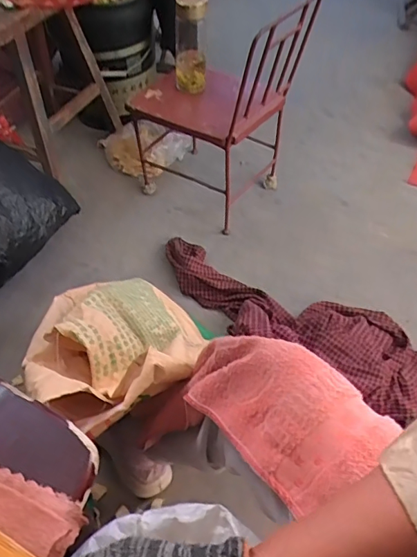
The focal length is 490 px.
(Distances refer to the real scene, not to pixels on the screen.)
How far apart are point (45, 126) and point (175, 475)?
87.5 cm

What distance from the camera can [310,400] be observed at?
1.527 feet

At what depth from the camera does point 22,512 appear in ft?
1.272

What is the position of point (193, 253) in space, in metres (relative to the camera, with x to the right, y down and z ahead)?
(-0.035, -0.057, 1.135)

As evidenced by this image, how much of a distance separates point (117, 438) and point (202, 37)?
3.076ft

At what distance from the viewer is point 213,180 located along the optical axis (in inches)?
58.82

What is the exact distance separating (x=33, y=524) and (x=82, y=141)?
4.136 feet

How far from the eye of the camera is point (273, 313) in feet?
3.305

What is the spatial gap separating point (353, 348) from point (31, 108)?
91.9 cm

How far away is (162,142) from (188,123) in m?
0.306

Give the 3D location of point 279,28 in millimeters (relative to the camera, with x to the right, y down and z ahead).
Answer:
(140, -495, 996)

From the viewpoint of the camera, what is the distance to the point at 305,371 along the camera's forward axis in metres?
0.483

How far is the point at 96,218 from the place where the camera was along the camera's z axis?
1261 millimetres

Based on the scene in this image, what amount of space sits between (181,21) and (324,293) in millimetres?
679

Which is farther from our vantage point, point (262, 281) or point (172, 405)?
point (262, 281)

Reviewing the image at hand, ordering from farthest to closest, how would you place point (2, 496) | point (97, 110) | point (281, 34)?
1. point (97, 110)
2. point (281, 34)
3. point (2, 496)

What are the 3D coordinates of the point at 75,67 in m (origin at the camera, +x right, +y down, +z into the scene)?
(-0.369, -0.582, 1.370)

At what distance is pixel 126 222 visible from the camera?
4.096 feet

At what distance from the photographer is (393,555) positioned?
295 mm

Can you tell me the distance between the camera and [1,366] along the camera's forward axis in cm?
99.9

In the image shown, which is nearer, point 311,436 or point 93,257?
point 311,436

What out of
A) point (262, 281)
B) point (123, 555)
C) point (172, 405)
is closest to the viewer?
point (123, 555)

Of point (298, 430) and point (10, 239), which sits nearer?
point (298, 430)
